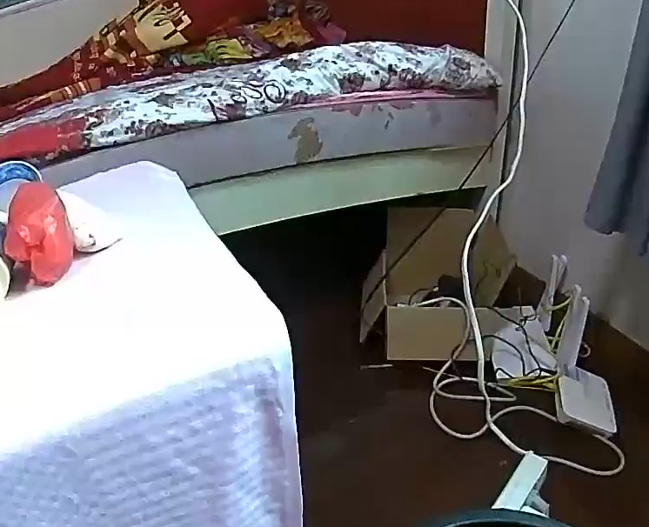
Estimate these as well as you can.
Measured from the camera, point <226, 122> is 84 cm away.
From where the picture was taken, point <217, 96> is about 84 cm away.
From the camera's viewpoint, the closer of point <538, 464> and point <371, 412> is point <538, 464>.
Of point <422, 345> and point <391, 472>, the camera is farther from point <422, 345>.
